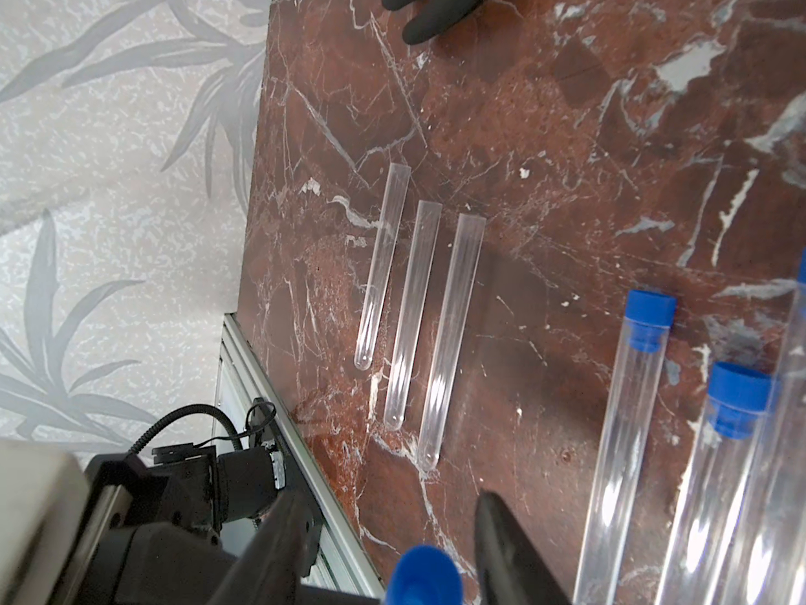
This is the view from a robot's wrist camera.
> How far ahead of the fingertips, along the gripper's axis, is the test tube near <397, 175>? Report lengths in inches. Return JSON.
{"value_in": 9.6}
